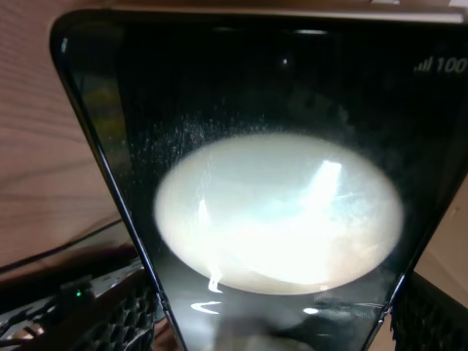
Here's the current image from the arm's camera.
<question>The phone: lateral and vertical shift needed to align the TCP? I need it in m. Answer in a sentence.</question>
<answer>Aiming the tool tip at the phone without moving forward requires 0.003m right and 0.054m up.</answer>
